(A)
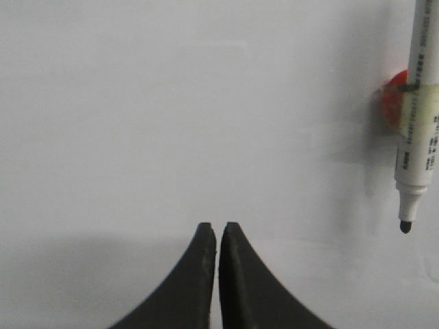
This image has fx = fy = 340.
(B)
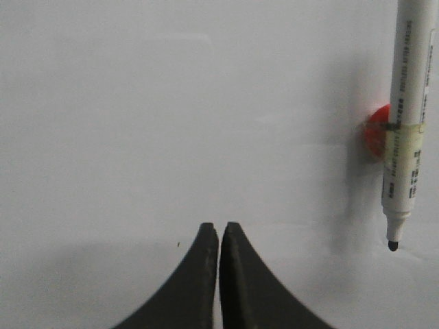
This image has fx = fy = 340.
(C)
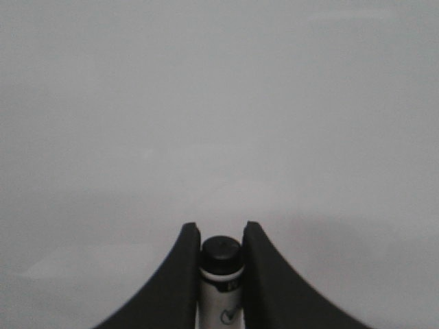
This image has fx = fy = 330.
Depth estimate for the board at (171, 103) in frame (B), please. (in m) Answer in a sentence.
The estimated depth of the board at (171, 103) in frame (B) from the camera is 0.17 meters.
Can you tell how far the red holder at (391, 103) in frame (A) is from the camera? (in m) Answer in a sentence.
The red holder at (391, 103) in frame (A) sits 0.16 meters from the camera.
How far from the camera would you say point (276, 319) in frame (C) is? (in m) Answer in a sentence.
The camera is separated from point (276, 319) in frame (C) by 0.06 meters.
